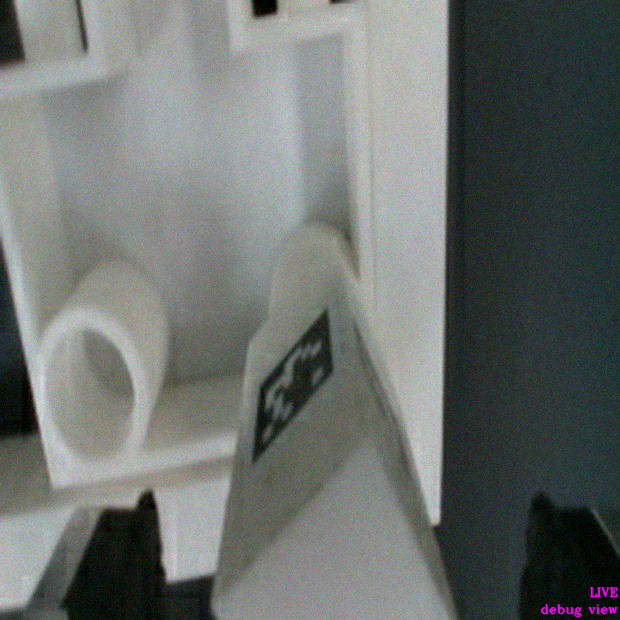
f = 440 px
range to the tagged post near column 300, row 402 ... 88 mm
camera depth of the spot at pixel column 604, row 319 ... 166 mm
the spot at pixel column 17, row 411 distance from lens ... 159 mm
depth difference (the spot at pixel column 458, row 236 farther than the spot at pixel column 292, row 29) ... 41 mm
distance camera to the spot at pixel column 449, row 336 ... 163 mm
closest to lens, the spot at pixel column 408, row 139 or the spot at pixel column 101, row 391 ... the spot at pixel column 408, row 139
